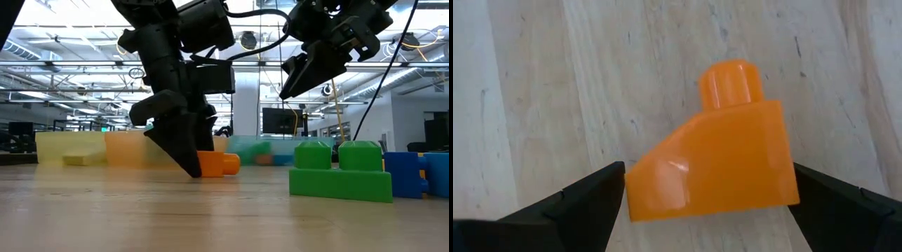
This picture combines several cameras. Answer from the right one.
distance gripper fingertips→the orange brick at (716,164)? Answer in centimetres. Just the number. 2.6
